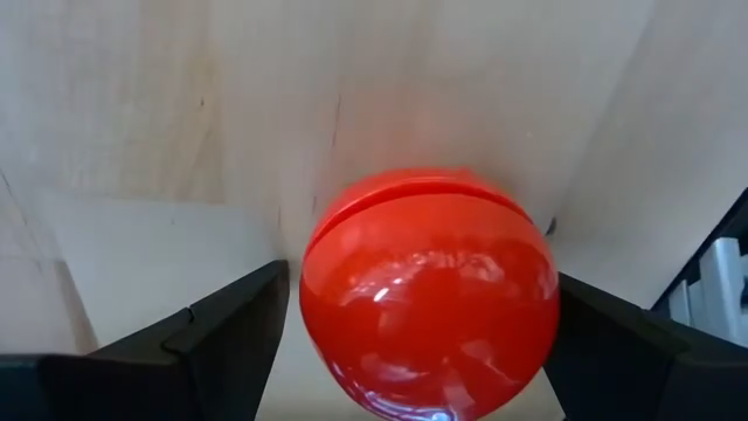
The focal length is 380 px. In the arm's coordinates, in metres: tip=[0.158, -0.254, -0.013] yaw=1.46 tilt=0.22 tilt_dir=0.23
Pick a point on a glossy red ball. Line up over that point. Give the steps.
Glossy red ball: at (428, 292)
Going straight down, the gripper lands at: (409, 271)
Error right in the picture ≈ -0.003 m
Error up in the picture ≈ 0.027 m, after correcting for the viewing angle (in raw pixels, the point is below the landing spot)
Picture right, in the arm's axes = (cos(yaw), sin(yaw)) = (cos(1.46), sin(1.46)) = (0.111, 0.994)
Picture up, in the arm's axes = (-sin(yaw), cos(yaw)) = (-0.994, 0.111)
Move = error right * picture right + error up * picture up = -0.003 * (0.111, 0.994) + 0.027 * (-0.994, 0.111) = (-0.027, 0.000) m
Goal = tip + move = (0.158, -0.254) + (-0.027, 0.000) = (0.131, -0.254) m
Length of the move = sqrt((-0.027)^2 + 0.000^2) = 0.027 m
Already lined up (within 0.02 m)? 0.027 >= 0.02, so no
